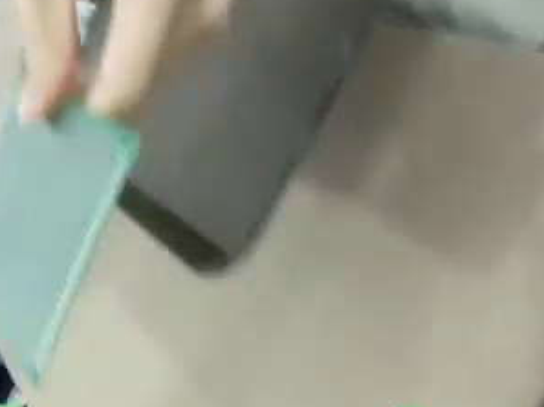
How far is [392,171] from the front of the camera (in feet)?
1.737

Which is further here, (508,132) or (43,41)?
(508,132)

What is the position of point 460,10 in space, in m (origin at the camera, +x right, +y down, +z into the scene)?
(0.178, -0.179, 0.577)

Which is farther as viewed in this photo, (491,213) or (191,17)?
(491,213)

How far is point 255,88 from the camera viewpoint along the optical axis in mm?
423

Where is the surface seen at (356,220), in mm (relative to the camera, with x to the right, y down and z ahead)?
(70, 14, 540)

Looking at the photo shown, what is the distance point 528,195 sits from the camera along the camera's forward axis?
43.6 cm

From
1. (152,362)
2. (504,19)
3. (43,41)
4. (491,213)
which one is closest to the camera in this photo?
(43,41)

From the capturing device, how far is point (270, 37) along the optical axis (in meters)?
0.432

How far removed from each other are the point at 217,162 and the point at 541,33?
1.154 feet

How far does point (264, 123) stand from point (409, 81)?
197 millimetres

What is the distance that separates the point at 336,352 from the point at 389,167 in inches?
6.14

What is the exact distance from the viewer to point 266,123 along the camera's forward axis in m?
0.403

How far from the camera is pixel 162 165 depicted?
47.1 cm

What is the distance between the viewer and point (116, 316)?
29.10 inches

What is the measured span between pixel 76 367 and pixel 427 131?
512 millimetres

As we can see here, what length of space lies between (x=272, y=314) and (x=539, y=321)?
0.246m

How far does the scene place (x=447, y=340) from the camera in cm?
44.2

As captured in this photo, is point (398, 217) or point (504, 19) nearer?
point (398, 217)

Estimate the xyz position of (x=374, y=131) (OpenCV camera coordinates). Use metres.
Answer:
(0.089, -0.062, 0.559)

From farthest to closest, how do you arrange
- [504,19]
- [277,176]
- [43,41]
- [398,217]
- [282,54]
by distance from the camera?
[504,19], [398,217], [282,54], [277,176], [43,41]

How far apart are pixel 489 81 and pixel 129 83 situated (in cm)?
34.3

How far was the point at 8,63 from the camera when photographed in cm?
184.0
